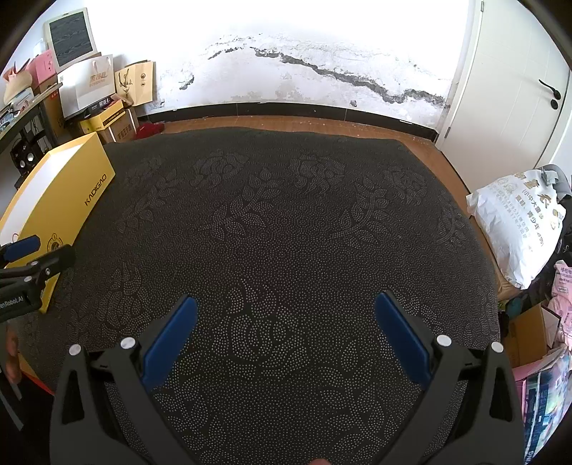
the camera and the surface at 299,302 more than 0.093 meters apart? yep
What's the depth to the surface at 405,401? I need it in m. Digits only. 0.147
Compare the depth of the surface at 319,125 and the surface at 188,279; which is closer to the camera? surface at 188,279
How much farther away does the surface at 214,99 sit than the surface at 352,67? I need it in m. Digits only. 0.219
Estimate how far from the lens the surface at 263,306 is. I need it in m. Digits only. 0.211
